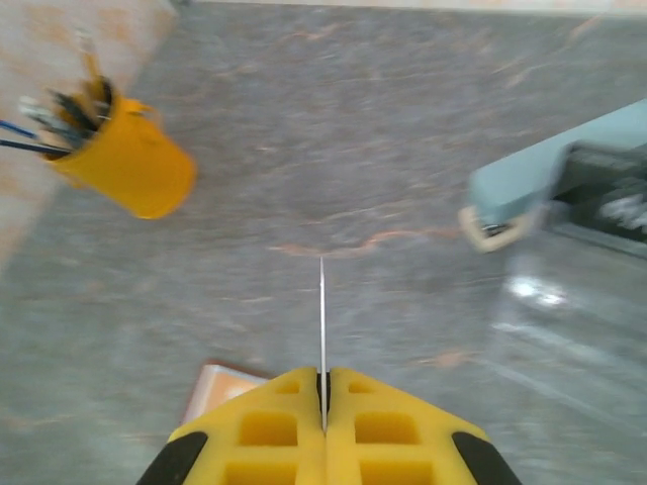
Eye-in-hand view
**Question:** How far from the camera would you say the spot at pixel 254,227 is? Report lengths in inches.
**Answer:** Maybe 15.5 inches.

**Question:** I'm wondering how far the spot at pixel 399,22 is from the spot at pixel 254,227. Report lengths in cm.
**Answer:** Estimated: 28.1 centimeters.

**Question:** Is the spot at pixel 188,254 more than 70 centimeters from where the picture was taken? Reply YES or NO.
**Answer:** NO

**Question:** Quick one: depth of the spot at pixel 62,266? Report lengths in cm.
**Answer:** Somewhere near 46.5 centimeters.

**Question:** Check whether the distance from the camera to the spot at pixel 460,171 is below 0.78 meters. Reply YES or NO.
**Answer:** YES

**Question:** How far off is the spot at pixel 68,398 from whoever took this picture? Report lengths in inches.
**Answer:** Roughly 15.2 inches from the viewpoint.

